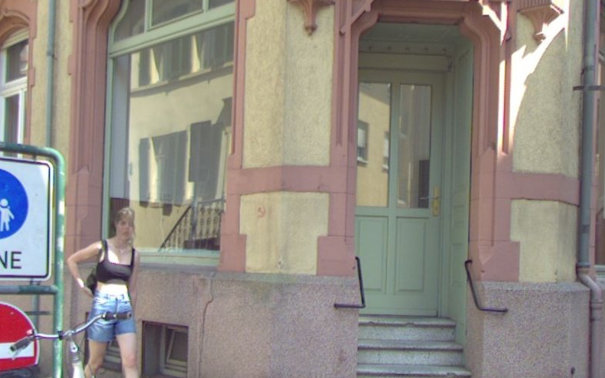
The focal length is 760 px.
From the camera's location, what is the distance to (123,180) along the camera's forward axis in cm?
844

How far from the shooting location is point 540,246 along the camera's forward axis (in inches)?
242

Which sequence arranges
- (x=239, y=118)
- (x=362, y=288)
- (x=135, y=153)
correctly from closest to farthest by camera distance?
(x=362, y=288) → (x=239, y=118) → (x=135, y=153)

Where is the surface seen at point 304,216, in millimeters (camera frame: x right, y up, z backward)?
(15, -211, -5937)

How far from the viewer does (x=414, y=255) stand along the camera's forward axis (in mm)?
7031

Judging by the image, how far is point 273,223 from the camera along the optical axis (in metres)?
5.97

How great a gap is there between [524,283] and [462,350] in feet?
2.68

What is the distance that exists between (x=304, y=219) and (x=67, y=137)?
11.8 feet

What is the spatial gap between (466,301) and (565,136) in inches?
58.6

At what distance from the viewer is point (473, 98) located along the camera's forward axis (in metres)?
6.54

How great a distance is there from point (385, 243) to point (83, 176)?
3.34 metres

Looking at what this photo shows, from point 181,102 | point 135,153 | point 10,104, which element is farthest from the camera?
point 10,104

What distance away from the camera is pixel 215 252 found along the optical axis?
22.3ft

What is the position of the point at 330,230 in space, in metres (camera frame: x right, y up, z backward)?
(0.21, -0.31, -5.95)

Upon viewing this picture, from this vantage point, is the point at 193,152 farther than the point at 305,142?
Yes

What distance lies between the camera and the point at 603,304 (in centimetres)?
641

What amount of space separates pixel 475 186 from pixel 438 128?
0.99 meters

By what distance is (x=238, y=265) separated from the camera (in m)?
6.19

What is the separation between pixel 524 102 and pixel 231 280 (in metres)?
2.68

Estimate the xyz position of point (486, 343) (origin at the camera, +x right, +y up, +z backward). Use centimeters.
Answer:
(142, -115, -590)

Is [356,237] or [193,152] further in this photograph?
[193,152]

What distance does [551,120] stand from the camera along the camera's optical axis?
20.3ft
